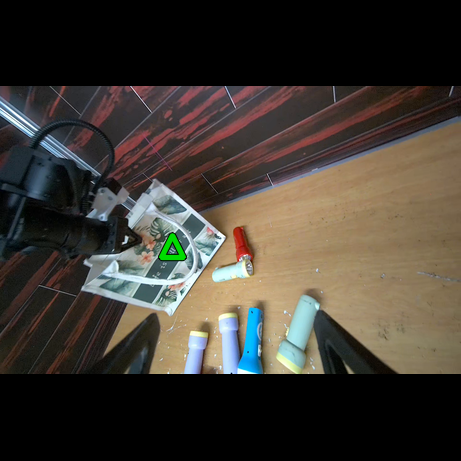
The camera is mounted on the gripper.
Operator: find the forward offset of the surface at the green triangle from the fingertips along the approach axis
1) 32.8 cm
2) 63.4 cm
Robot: 1
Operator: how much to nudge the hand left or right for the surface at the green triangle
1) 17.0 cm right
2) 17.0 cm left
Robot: 2
